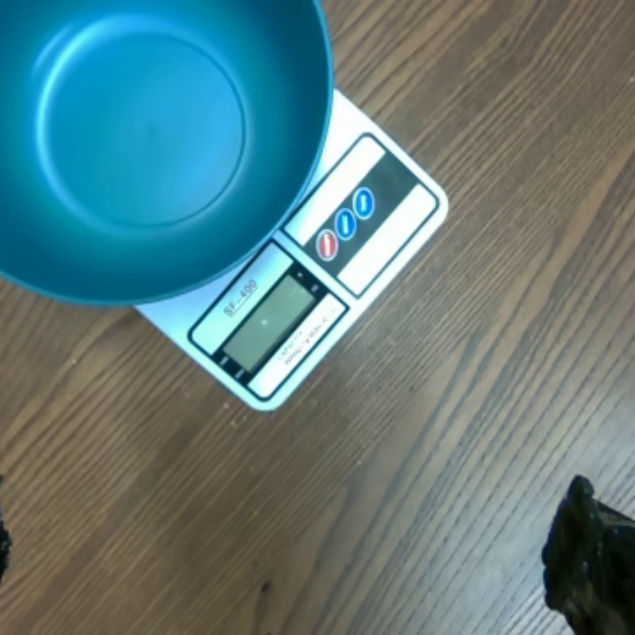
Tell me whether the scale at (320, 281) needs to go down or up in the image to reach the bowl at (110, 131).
up
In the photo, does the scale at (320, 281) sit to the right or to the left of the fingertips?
right
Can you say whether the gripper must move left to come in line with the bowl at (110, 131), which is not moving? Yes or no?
yes
